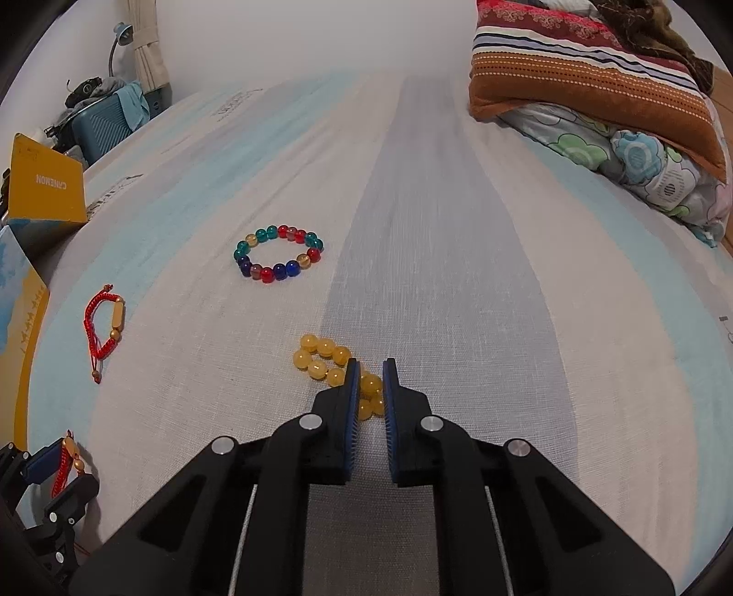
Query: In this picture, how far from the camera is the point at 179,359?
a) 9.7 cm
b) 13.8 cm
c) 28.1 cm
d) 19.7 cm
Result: b)
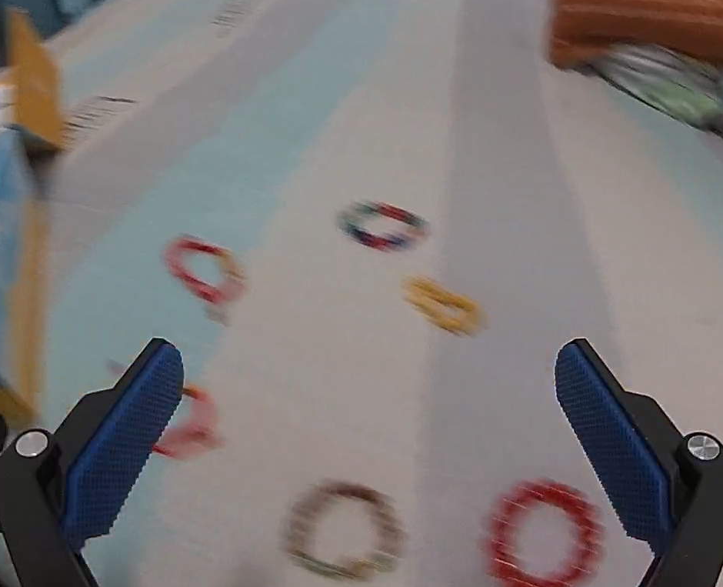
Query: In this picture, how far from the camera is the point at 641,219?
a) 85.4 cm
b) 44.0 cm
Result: b)
